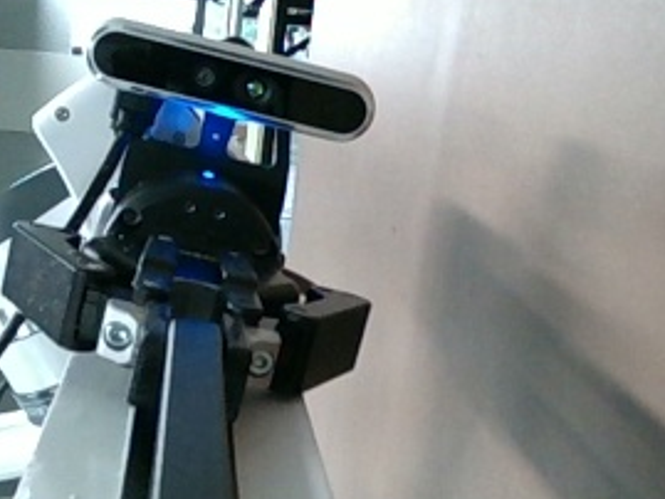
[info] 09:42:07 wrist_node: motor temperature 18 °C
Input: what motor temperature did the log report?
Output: 18 °C
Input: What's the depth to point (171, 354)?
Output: 8.5 inches
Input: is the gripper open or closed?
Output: can't tell for sure from this view
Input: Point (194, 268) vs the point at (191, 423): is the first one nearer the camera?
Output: no
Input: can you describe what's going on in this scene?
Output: a black robotic mechanism with a silver-rimmed camera bar mounted on it fills the left side of the view, with blue lights glowing on it. to the right is a plain, pale pinkish-beige surface with a soft dark shadow across it. some white and metallic equipment shows in the bright background on the far left.
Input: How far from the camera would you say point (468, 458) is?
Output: 20.1 inches
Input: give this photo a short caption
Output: robot gripper and camera beside a pale surface
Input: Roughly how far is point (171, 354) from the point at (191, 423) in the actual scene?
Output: 1.4 inches
